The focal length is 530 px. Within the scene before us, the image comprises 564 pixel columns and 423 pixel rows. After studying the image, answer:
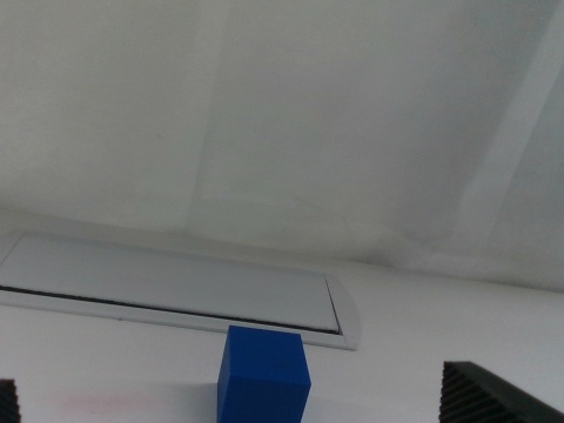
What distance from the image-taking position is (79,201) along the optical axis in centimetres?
54.5

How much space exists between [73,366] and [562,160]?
50.7 centimetres

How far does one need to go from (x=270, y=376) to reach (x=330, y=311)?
7.54 inches

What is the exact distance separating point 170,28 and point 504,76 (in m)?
0.318

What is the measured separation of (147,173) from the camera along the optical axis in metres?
0.536

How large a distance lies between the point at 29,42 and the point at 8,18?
2.6 cm

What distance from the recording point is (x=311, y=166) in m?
0.549

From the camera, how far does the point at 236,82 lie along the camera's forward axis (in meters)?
0.501

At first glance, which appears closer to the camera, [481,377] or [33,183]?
[481,377]

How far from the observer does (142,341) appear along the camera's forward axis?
1.284 ft

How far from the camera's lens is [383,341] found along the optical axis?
1.528 ft

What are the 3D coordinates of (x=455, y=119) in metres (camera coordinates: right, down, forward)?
(0.171, -0.091, 0.540)

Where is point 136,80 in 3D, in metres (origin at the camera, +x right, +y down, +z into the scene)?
(-0.136, -0.123, 0.492)

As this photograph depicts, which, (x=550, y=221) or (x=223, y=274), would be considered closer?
(x=223, y=274)

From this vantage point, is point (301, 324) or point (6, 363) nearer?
point (6, 363)

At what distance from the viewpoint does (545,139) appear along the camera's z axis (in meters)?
0.558

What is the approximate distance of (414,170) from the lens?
562 millimetres
